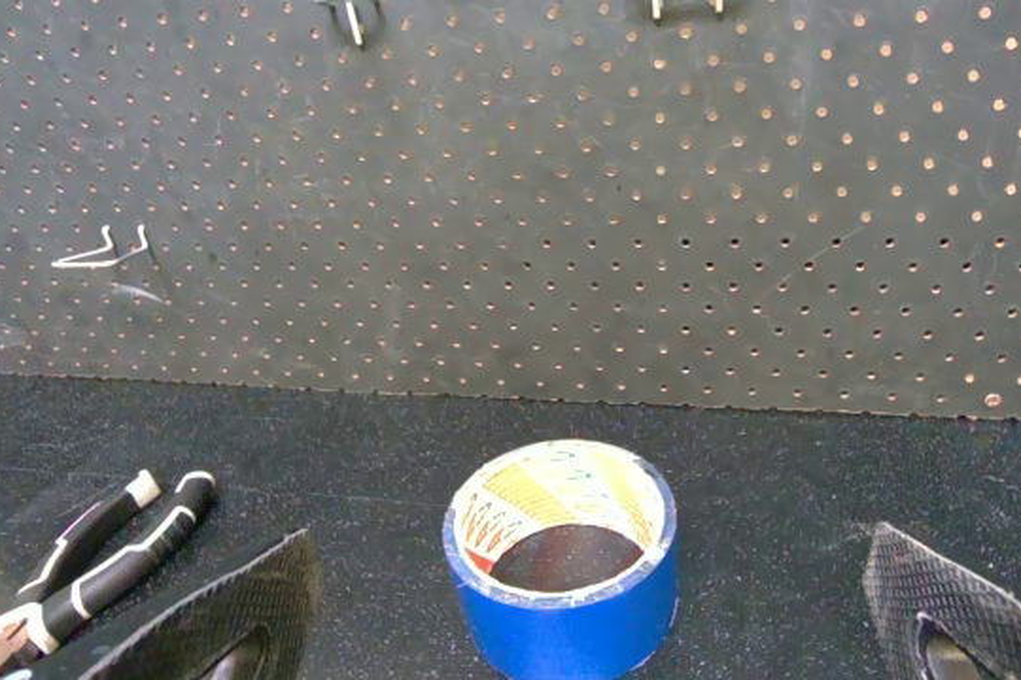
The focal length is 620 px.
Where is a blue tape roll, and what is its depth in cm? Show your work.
Location: (581, 633)
Edges: (449, 560), (675, 560)
Apparent size = 675 - 449 = 226 px
Physical size ≈ 8.4 cm
Depth = focal length × physical size / apparent size = 620 × 8.4 / 226 = 23.0 cm
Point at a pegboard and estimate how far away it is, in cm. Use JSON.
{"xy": [812, 204], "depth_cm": 31.1}
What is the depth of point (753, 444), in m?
0.342
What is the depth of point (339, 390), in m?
0.423
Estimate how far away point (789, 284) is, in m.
0.330
